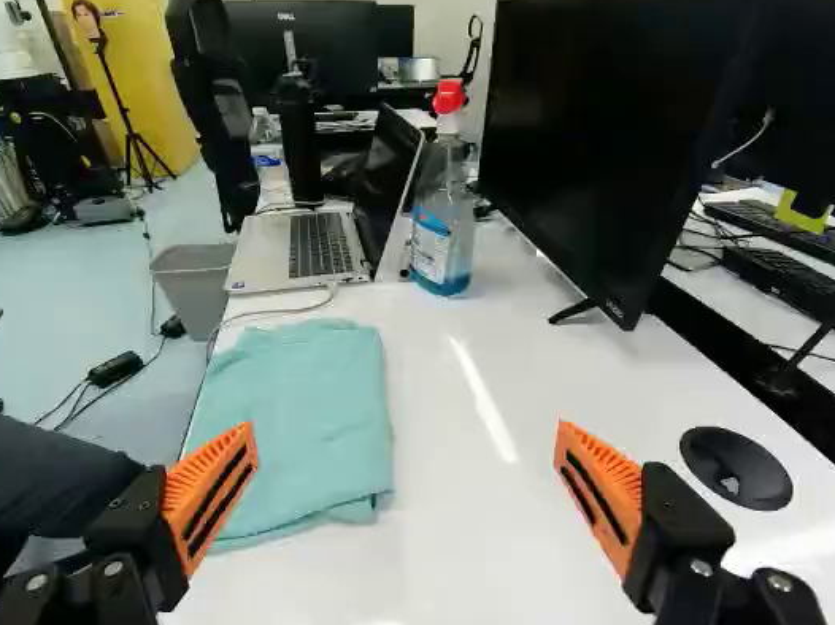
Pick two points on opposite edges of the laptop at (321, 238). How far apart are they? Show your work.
Actual size ≈ 30.4 cm
Opposite edges: (258, 292), (420, 155)
Size in pixels = √((420 - 258)² + (292 - 155)²) = 212 px
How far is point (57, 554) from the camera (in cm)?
95.7
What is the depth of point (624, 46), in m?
0.38
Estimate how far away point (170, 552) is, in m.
0.12
